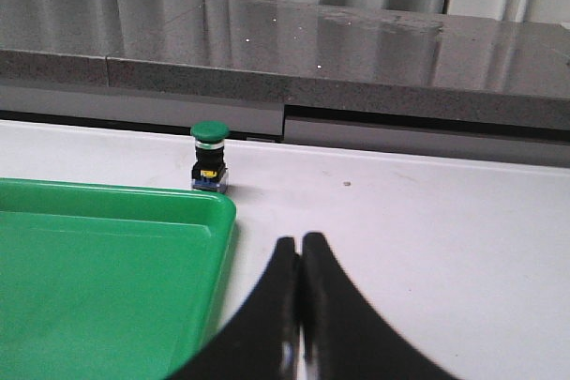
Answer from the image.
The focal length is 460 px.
Input: Which side of the green button at [207, 130] is the green tray at [111, 267] on in the image, left or right?
Output: left
Input: In the camera image, is the green tray at [111, 267] up or down from the green button at [207, 130]?
Output: down
